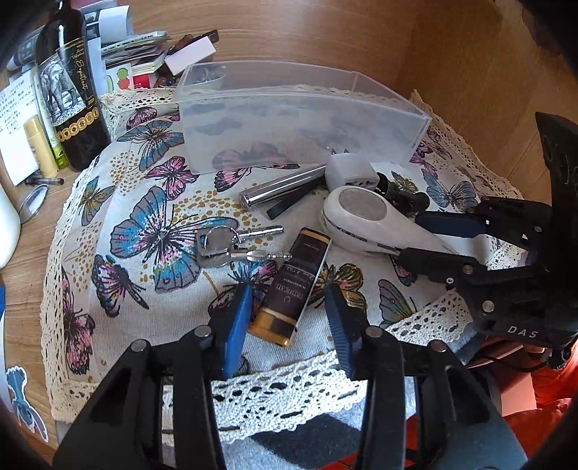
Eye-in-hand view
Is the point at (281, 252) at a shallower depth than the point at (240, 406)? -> No
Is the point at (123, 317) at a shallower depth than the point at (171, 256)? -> Yes
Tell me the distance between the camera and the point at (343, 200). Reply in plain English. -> The camera is 0.143m from the point at (343, 200).
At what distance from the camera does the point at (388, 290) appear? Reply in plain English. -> Somewhere near 0.138m.
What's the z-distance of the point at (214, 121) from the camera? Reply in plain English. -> Its depth is about 0.140m.
